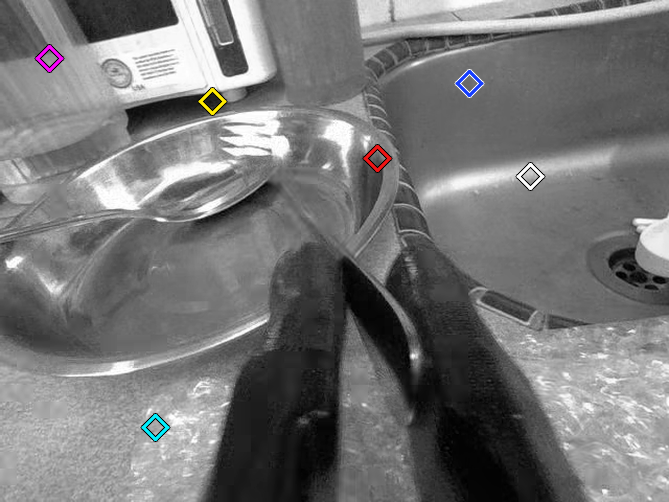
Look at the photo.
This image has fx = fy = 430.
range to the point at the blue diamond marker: 0.38 meters
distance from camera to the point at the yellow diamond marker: 0.31 meters
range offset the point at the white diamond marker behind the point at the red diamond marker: 0.25 meters
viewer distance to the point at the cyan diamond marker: 0.11 meters
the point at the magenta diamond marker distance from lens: 0.24 meters
